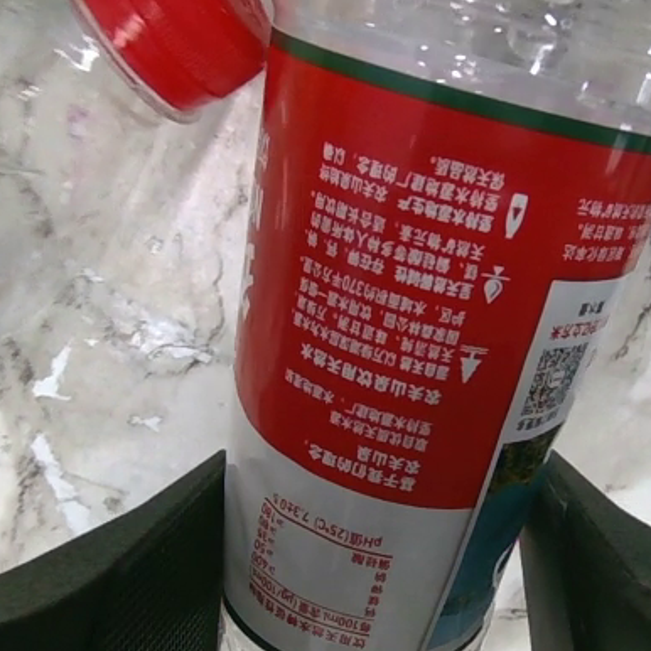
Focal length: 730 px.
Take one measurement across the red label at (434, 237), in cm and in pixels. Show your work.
True size ≈ 5.3 cm
Edge pixels: (363, 493), (473, 97)
Apparent size = sqrt((473 - 363)^2 + (493 - 97)^2) = 411 px
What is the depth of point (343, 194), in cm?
8.7
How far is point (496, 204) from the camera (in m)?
0.08
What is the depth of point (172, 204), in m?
0.17
